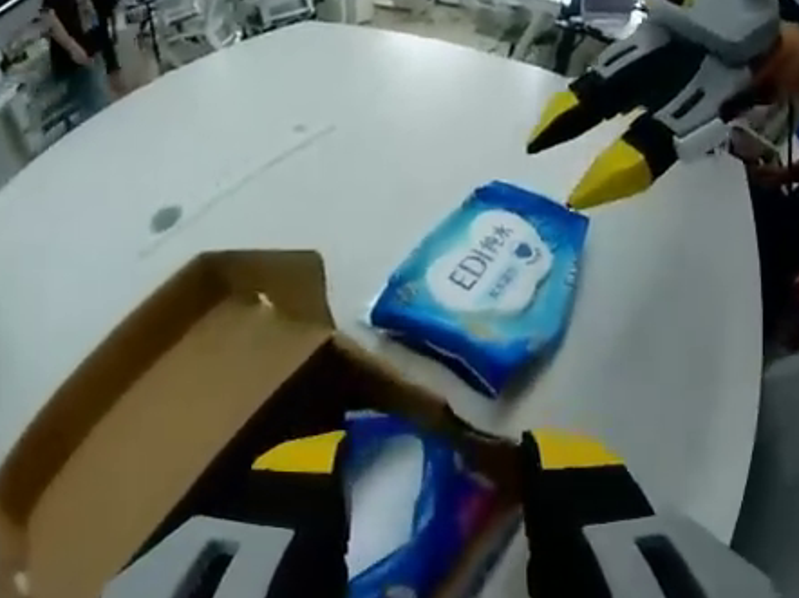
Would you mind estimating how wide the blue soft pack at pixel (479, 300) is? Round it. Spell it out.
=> Five inches
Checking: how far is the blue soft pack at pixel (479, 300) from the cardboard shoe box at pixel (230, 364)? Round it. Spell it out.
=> Six inches
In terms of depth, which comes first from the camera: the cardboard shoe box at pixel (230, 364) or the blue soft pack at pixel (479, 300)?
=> The cardboard shoe box
